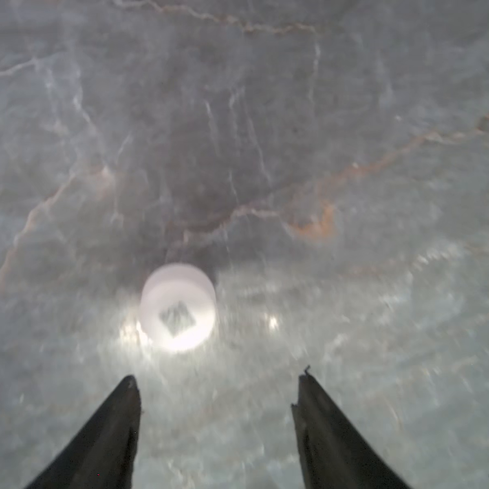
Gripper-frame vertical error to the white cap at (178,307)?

2.3 centimetres up

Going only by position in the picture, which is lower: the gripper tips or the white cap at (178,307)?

The gripper tips

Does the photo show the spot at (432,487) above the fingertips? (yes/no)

No

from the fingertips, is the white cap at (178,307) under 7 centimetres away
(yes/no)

Yes

